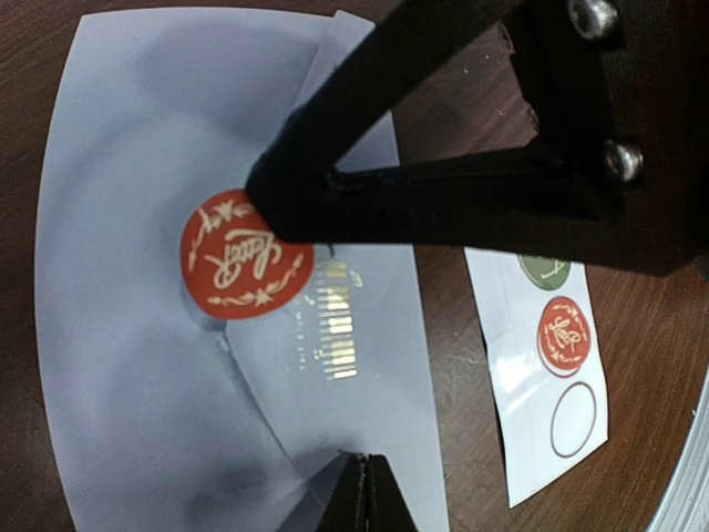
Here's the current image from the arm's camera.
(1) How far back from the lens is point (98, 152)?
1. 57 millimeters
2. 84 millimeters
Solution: 2
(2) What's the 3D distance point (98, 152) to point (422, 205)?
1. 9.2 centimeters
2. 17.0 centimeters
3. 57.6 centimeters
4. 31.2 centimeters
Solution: 1
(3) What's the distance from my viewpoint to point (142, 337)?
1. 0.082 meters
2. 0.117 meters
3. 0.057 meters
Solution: 1
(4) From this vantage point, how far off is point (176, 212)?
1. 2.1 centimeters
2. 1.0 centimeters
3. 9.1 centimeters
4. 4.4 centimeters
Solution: 3
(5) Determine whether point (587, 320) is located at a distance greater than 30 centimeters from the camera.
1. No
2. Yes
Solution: 1
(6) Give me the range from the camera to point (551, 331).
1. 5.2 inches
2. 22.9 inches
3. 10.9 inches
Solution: 1
